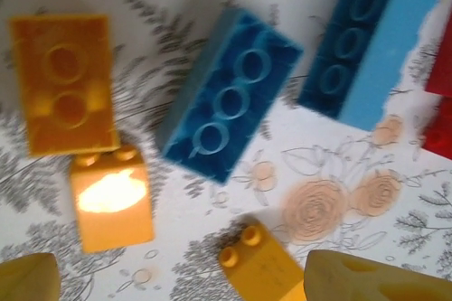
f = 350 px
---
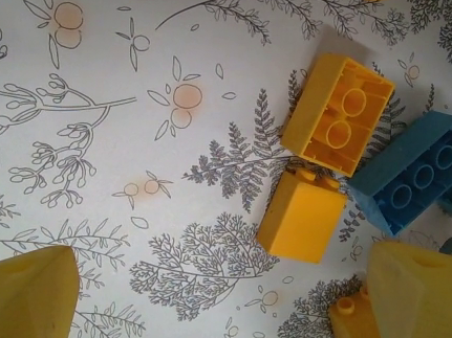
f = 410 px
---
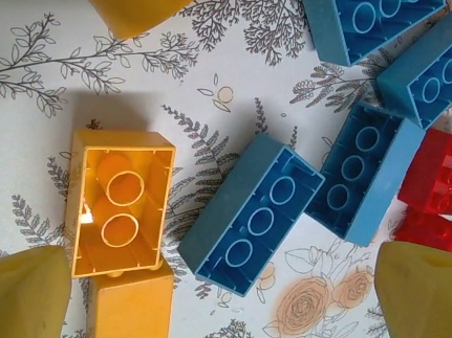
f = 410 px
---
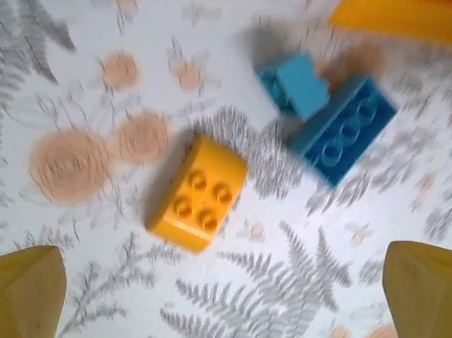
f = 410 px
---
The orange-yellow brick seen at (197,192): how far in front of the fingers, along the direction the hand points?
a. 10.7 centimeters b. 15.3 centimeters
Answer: a
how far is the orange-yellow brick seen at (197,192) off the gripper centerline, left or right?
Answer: 1.2 centimeters left
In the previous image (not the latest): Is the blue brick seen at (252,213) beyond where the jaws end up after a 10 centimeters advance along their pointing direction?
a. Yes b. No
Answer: b
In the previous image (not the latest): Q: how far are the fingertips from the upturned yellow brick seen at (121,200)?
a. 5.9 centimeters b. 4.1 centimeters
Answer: a
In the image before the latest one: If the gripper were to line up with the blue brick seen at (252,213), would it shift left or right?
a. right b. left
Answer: a
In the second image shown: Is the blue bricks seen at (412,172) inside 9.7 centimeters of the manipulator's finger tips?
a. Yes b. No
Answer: b
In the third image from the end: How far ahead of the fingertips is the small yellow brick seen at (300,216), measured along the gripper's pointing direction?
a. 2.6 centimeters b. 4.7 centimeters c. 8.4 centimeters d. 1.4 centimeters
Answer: c
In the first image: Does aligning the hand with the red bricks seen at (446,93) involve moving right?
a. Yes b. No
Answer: a
